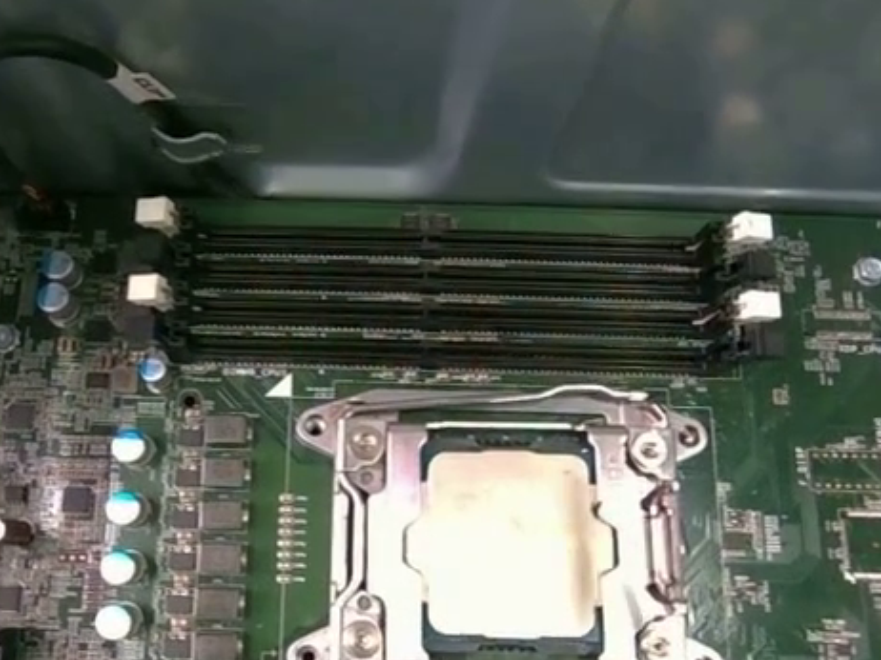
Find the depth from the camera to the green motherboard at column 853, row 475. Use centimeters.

Looks like 19 cm.

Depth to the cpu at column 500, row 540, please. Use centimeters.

18 cm from the camera.

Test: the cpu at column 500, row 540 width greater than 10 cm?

No

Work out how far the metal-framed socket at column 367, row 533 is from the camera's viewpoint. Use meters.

Around 0.18 m.

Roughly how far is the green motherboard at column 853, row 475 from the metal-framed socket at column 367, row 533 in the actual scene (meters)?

approx 0.12 m

